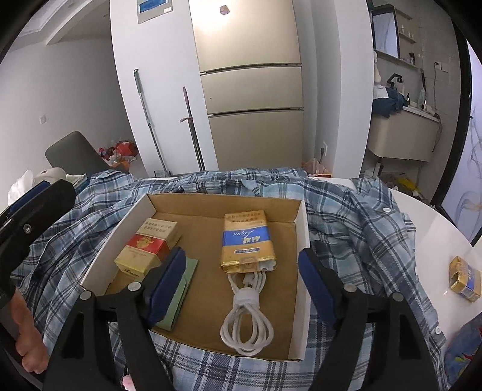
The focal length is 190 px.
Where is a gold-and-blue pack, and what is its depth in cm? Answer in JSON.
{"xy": [248, 251], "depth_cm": 19.0}
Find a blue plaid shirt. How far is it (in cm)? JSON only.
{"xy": [370, 243], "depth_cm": 16.5}
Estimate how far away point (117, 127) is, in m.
2.558
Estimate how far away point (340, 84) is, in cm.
80.1
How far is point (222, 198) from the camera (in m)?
0.250
